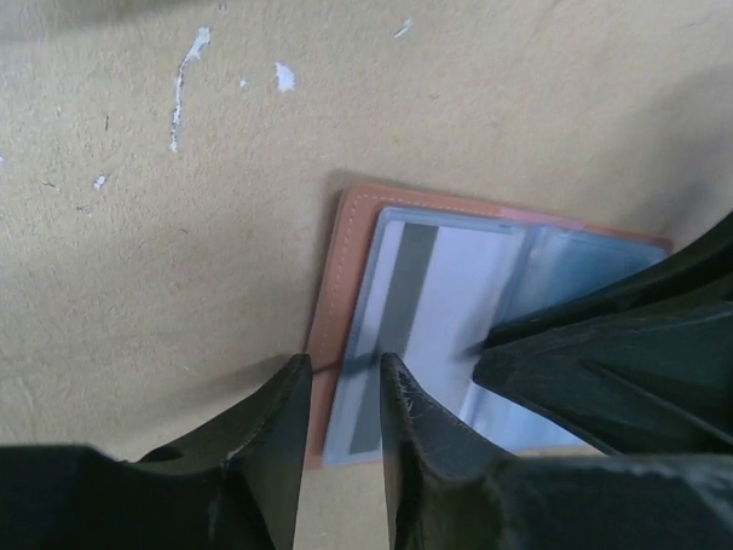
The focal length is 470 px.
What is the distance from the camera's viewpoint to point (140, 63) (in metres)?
0.11

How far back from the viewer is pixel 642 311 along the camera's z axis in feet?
0.47

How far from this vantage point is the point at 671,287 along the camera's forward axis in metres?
0.16

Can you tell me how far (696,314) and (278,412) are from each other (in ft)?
0.39

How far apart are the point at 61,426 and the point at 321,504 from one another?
9.8 cm

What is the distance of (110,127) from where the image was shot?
4.43 inches

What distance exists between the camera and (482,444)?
78 millimetres

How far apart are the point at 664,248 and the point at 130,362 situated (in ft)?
0.71

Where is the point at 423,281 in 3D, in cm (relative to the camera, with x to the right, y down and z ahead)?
(1.9, 0.2, 15.5)

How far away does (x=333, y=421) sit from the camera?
16.1 centimetres

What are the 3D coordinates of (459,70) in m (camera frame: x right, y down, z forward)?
(0.028, -0.062, 0.142)

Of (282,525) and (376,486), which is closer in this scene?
(282,525)

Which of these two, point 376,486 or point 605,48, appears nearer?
point 605,48

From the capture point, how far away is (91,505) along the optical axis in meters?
0.03

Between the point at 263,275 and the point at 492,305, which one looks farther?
the point at 492,305

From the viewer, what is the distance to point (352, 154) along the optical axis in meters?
0.14

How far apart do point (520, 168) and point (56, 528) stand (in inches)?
6.37

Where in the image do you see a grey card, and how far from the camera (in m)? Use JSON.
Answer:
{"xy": [432, 299], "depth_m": 0.159}
